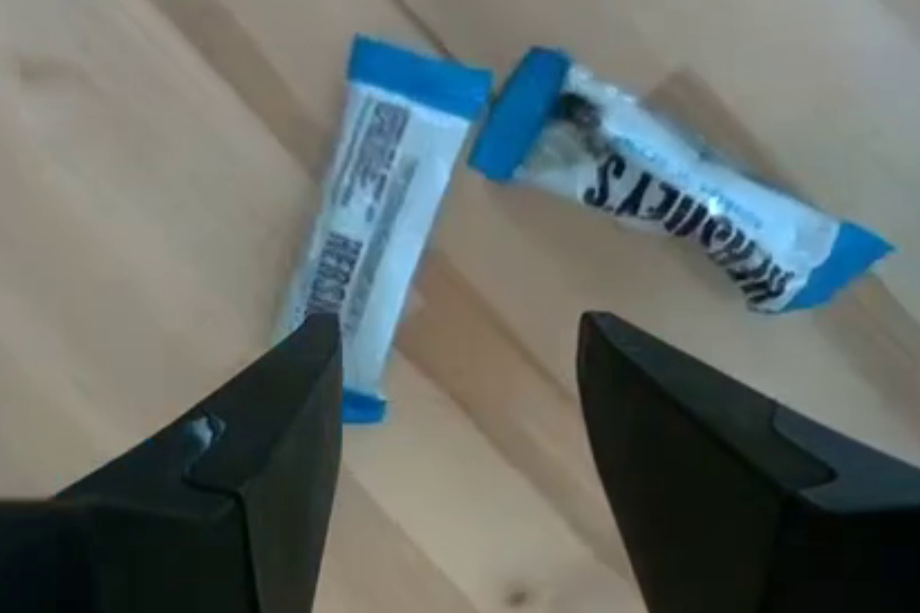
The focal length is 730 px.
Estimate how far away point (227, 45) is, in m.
0.179
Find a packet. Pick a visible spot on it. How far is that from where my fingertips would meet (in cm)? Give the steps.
Where the fingertips would meet: pixel (482, 353), depth ≈ 10.9 cm
Packet: pixel (571, 139), depth ≈ 16.7 cm
Forward = object depth - fingertip depth = 16.7 - 10.9 = 5.8 cm
Right of the fingertips ≈ 2.6 cm
Down from the fingertips ≈ -3.9 cm
Straight-line distance = sqrt(forward^2 + right^2 + down^2) = sqrt(5.8^2 + 2.6^2 + (-3.9)^2) = 7.5 cm
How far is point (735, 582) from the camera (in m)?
0.068
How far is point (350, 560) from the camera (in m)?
0.186
